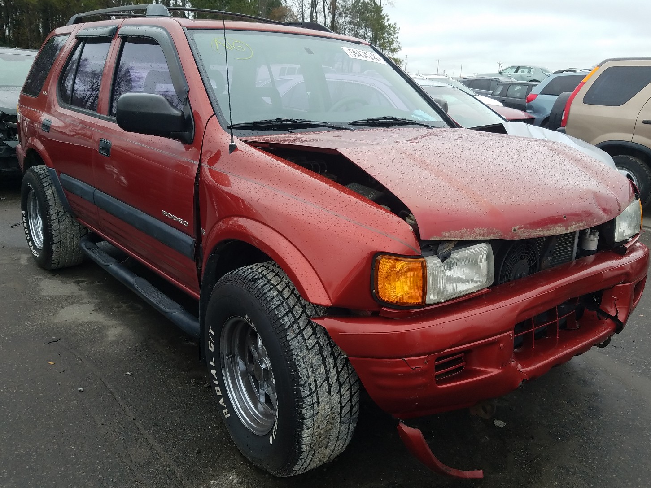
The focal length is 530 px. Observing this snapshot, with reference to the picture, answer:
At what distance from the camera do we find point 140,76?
2856 mm

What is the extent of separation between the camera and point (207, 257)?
2.30m

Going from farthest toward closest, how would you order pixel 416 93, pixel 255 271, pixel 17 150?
pixel 17 150 > pixel 416 93 > pixel 255 271

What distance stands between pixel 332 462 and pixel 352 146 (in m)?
1.28

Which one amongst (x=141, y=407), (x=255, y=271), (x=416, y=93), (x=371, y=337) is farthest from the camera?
(x=416, y=93)

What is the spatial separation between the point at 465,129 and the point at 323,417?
1901 mm

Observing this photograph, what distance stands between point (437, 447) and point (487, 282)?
35.0 inches

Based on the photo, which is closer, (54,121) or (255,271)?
(255,271)

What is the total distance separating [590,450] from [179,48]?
2603 millimetres

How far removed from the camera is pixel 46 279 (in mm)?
4118

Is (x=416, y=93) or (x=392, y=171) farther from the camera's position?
(x=416, y=93)

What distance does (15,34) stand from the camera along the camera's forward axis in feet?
92.3

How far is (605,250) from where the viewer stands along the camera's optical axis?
2194 mm

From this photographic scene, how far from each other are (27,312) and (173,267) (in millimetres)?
1448

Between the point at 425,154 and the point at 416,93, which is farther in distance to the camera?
the point at 416,93

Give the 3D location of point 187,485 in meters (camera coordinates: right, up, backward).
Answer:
(-0.53, -0.92, -2.04)

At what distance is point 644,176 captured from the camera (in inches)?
244

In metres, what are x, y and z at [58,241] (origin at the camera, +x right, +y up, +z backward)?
(-2.00, 0.02, -3.99)

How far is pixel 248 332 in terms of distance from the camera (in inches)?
84.8

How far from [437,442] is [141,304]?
90.7 inches

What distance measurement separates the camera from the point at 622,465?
2.15 m

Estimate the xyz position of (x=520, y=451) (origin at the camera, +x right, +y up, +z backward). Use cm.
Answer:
(83, -88, -223)

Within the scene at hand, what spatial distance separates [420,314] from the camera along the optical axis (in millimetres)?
1648
